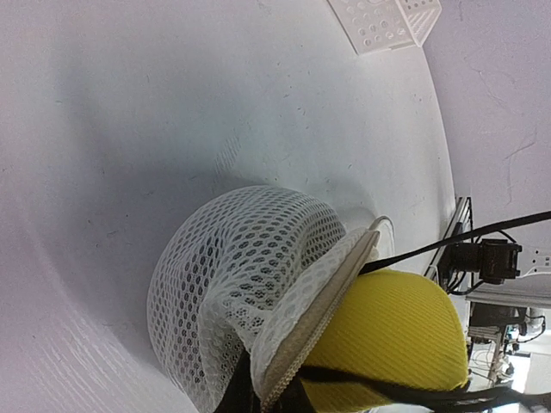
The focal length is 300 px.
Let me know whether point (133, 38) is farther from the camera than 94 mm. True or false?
True

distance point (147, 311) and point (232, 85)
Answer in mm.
About 166 mm

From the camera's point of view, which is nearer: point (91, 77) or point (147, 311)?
Point (91, 77)

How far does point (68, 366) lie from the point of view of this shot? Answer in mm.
About 125 mm

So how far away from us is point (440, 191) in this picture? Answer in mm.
About 530 mm

